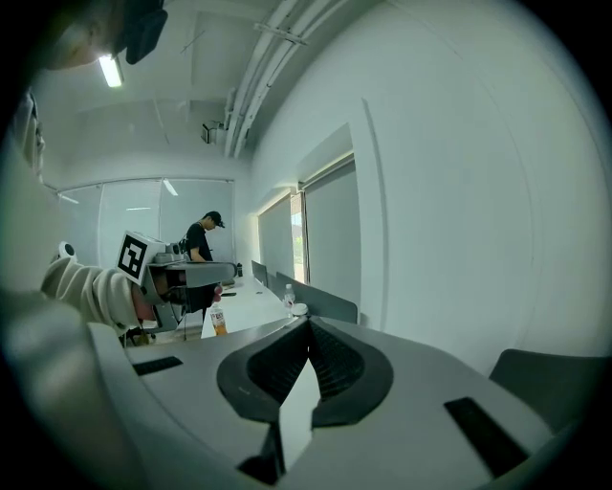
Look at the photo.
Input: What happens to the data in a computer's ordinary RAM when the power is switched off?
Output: It is lost, because ordinary RAM needs power to hold its data.
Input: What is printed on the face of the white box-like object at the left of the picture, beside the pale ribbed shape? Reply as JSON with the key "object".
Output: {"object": "black-and-white square marker"}
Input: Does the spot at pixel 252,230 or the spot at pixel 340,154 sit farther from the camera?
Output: the spot at pixel 252,230
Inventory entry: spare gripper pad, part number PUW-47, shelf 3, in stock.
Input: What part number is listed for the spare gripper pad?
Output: PUW-47
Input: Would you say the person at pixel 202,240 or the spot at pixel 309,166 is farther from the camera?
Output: the person at pixel 202,240
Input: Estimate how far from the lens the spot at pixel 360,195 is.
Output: approximately 54.0 cm
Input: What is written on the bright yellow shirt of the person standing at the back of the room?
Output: The shirt of the person standing at the back is black, not bright yellow.
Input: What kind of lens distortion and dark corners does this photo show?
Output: Fisheye distortion with black corners
